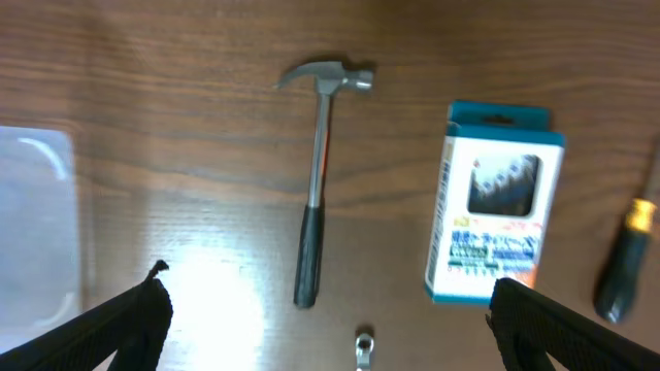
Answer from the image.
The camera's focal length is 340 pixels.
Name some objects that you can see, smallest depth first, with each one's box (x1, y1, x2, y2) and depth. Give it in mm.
hammer: [275, 61, 373, 308]; 224 mm
white and blue box: [425, 101, 565, 304]; 244 mm
white plastic tray: [0, 126, 80, 353]; 250 mm
black handle screwdriver: [594, 142, 660, 324]; 259 mm

